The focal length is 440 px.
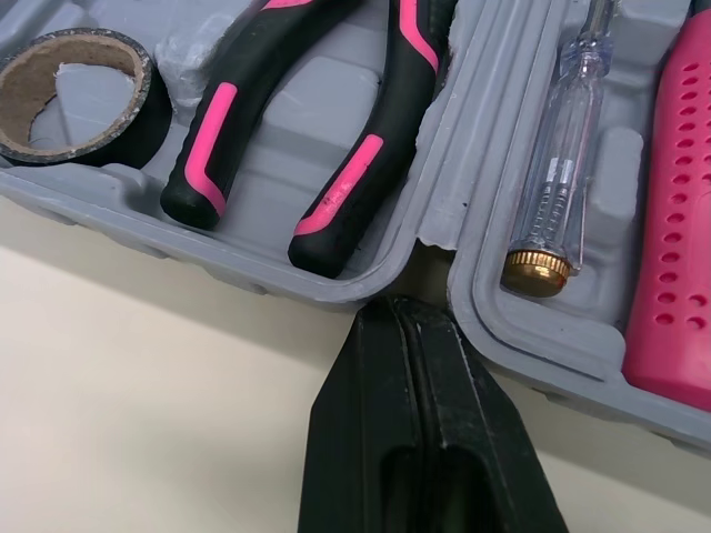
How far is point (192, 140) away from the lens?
0.094 m

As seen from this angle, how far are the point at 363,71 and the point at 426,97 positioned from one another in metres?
0.025

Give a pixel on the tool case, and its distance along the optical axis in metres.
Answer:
(289,139), 0.109 metres

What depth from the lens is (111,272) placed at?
0.107m

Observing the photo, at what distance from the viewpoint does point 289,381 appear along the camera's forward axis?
100mm

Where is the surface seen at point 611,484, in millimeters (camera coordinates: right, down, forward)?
(52, 45, 89)

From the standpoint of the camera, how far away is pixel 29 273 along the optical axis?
107 mm

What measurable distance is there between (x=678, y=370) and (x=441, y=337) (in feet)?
0.138

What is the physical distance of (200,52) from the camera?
0.110m

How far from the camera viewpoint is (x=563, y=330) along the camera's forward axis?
0.075 m

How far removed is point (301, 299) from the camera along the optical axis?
81 mm

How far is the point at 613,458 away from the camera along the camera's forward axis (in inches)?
3.55

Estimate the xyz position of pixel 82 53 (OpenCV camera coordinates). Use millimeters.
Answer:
(-73, -57, 115)

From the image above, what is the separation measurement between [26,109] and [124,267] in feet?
0.160

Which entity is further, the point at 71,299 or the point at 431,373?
the point at 71,299

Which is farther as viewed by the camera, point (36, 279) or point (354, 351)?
point (36, 279)

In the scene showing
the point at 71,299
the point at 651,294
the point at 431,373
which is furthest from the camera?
the point at 71,299

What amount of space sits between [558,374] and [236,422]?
67 millimetres
